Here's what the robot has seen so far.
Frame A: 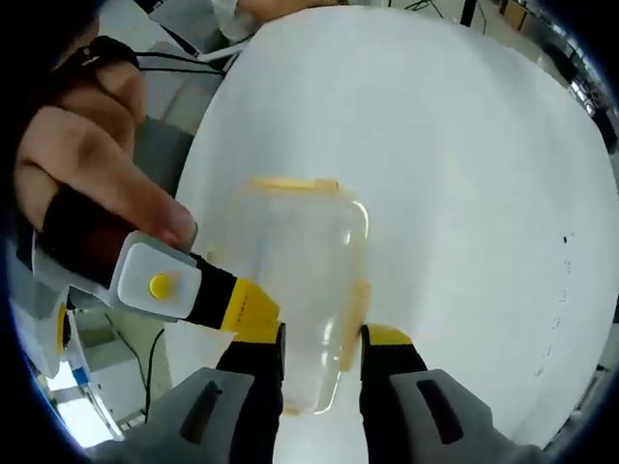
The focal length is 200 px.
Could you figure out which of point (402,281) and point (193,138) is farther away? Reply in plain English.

I think point (193,138).

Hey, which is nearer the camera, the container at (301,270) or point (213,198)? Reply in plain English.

The container at (301,270) is closer to the camera.

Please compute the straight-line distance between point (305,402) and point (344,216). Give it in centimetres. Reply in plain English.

Best guess: 21.9 centimetres.

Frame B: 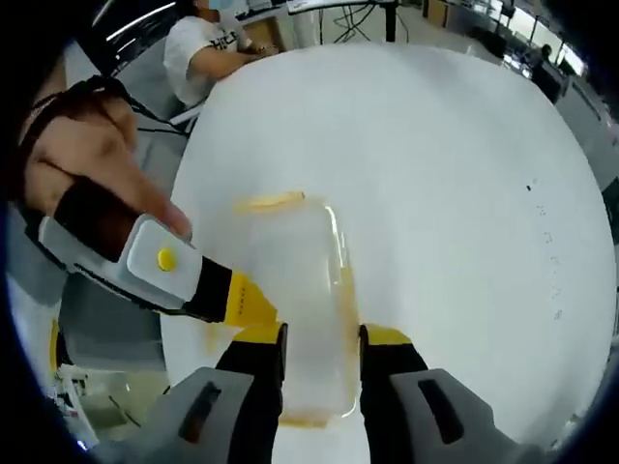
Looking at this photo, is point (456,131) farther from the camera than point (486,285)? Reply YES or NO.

YES

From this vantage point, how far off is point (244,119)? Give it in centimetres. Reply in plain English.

Around 30.2 centimetres.

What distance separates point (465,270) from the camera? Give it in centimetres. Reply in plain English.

Approximately 17.7 centimetres.

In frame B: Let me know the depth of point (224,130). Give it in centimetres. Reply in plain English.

Depth: 30.3 centimetres.

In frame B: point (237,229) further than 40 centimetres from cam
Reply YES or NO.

NO

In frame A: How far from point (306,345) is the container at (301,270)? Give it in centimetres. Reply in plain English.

Just about 8.0 centimetres.

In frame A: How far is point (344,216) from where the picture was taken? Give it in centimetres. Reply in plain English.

The camera is 19.5 centimetres from point (344,216).

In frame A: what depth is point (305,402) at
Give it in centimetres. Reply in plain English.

Roughly 18.2 centimetres.

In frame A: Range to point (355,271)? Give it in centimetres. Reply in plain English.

Depth: 18.7 centimetres.

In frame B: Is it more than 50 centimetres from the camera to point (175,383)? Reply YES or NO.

NO

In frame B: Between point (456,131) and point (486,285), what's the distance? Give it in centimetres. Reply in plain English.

Around 22.2 centimetres.

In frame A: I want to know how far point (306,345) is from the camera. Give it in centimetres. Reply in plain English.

Somewhere near 18.9 centimetres.

